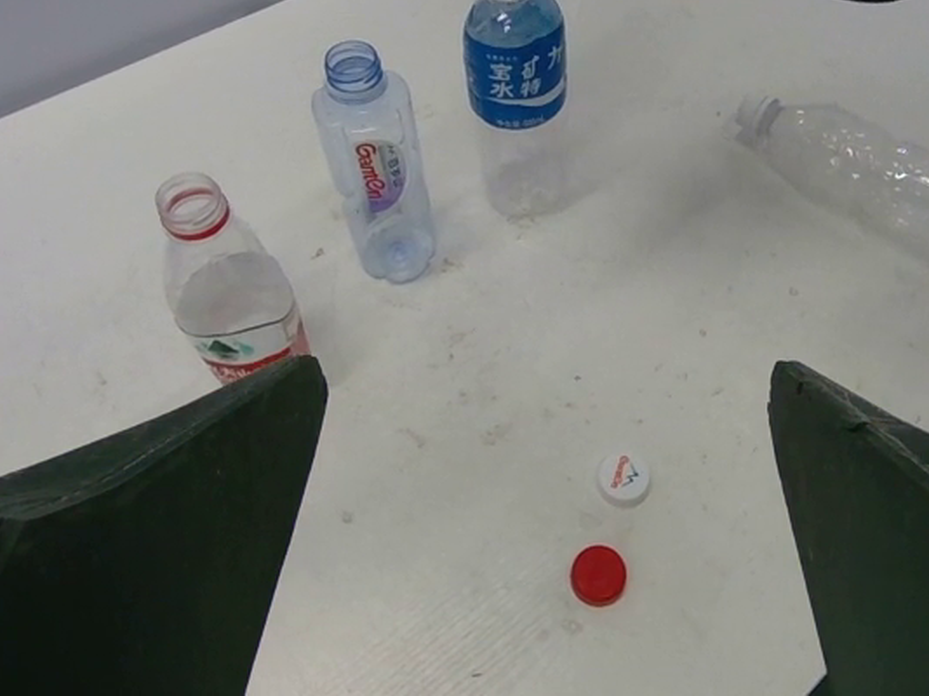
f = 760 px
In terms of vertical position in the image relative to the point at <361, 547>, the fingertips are further up.
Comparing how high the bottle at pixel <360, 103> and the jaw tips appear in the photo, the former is higher.
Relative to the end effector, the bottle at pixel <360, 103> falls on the left.
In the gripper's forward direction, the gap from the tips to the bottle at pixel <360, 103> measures 253 mm.
